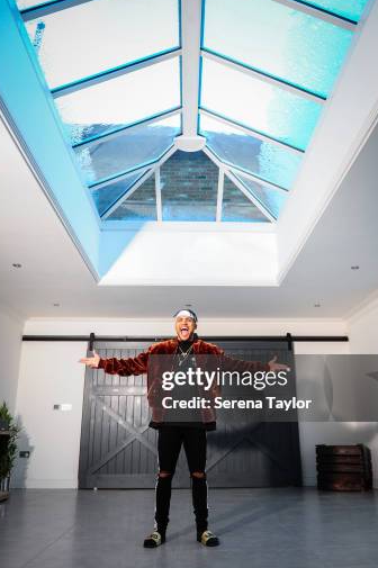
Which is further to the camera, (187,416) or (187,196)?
(187,196)

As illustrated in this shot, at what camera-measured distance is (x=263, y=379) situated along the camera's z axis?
7.71 meters

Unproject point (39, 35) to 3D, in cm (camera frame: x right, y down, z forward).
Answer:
(-104, -174, 338)

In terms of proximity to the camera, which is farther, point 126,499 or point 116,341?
point 116,341

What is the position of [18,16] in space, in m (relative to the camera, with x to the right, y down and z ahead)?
(-1.10, -1.73, 3.13)

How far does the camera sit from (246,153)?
5391 millimetres

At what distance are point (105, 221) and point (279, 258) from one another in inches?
89.9

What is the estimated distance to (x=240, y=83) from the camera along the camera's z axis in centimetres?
439

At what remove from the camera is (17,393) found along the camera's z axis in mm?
7483

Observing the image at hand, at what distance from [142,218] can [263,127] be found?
2158mm

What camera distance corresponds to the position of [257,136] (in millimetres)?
5024

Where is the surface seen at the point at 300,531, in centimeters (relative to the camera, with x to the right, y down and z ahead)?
(84, 186, 367)

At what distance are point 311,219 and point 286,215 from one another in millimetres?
1198

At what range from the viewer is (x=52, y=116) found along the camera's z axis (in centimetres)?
393

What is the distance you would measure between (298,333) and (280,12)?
5234 mm

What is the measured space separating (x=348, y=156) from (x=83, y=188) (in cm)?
286

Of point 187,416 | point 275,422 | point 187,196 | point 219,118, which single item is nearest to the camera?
point 187,416

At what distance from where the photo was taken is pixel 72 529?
3.91 meters

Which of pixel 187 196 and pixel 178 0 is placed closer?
pixel 178 0

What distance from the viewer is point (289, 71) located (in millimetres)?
3999

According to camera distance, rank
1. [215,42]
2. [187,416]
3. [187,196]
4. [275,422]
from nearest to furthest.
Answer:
[187,416] < [215,42] < [187,196] < [275,422]

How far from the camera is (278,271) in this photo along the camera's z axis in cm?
614

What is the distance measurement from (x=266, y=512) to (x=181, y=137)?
4005mm
